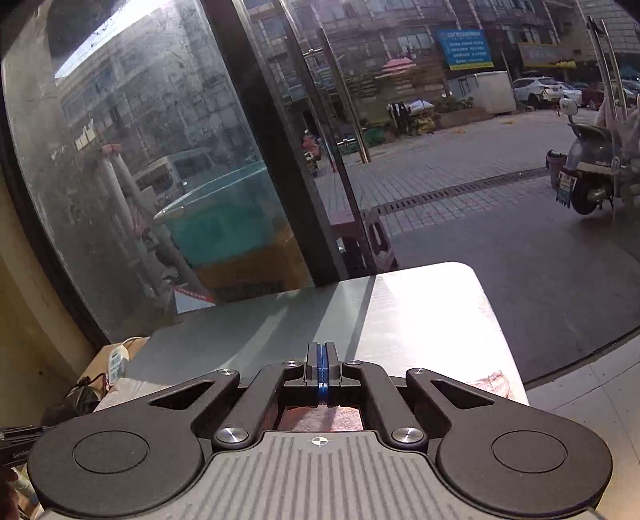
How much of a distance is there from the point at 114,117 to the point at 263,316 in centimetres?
53.1

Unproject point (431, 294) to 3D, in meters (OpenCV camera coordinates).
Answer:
(0.166, 0.026, 0.422)

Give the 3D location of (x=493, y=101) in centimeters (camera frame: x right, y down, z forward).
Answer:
(331.2, -335.8, 425.9)

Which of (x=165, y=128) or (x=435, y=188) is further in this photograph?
(x=435, y=188)

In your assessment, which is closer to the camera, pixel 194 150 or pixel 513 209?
pixel 194 150

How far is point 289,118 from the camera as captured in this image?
43.2 centimetres

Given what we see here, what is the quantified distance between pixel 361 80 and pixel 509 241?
436.1 centimetres

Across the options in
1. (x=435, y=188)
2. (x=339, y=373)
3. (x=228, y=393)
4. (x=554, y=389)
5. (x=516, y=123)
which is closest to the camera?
(x=228, y=393)

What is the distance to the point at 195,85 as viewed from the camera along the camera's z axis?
1.406 feet

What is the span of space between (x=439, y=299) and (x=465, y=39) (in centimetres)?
604.2

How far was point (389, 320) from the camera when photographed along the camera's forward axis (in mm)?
404

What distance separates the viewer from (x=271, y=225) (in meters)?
0.579

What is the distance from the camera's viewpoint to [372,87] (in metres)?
4.633

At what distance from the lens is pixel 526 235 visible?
181.3 cm

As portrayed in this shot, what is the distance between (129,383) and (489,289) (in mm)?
1724

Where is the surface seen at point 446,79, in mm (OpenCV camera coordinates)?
(2327, -3643, 4254)

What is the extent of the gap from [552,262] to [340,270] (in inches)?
66.60

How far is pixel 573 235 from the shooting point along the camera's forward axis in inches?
61.10

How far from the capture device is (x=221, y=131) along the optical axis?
18.69 inches

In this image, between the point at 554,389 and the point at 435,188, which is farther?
the point at 435,188

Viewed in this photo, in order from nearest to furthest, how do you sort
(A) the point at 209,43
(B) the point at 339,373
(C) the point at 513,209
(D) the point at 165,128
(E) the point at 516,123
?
(B) the point at 339,373
(A) the point at 209,43
(D) the point at 165,128
(C) the point at 513,209
(E) the point at 516,123

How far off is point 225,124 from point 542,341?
1.453 meters

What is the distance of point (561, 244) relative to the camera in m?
1.551
